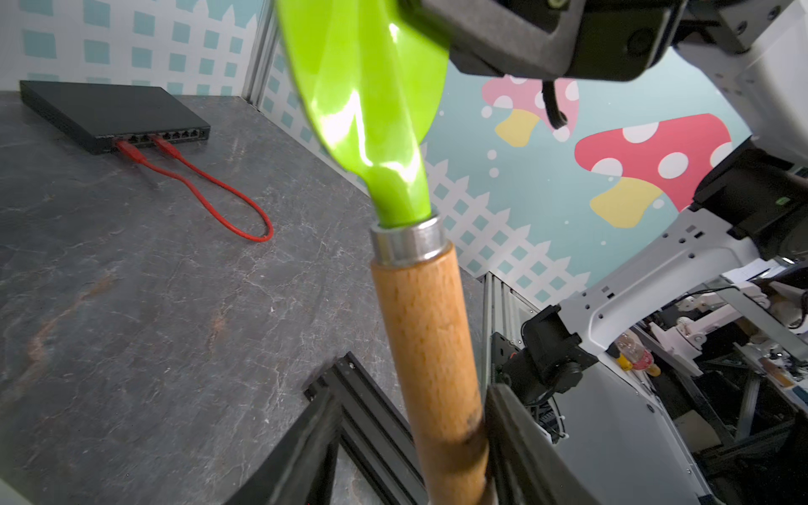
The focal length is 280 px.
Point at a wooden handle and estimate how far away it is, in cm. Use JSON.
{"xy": [419, 291], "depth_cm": 6.2}
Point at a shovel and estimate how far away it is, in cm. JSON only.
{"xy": [368, 60], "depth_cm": 5.6}
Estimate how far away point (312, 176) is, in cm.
58.7
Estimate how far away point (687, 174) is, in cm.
55.7
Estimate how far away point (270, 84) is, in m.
0.709
